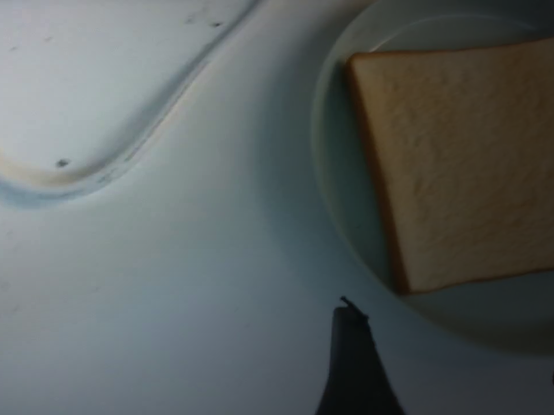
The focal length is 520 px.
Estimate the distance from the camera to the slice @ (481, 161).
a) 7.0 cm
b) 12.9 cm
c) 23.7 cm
c
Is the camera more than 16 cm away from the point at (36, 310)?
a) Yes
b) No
a
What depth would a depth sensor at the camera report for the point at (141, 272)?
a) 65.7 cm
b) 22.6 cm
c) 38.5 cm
b
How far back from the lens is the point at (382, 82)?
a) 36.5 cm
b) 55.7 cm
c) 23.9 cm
c
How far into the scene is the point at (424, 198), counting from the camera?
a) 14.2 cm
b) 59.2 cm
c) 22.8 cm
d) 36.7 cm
c
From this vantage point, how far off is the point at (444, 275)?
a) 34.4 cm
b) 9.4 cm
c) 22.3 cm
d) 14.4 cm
c
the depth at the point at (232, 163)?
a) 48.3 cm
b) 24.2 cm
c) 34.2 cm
b
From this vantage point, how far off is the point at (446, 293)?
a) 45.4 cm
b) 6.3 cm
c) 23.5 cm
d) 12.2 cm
c
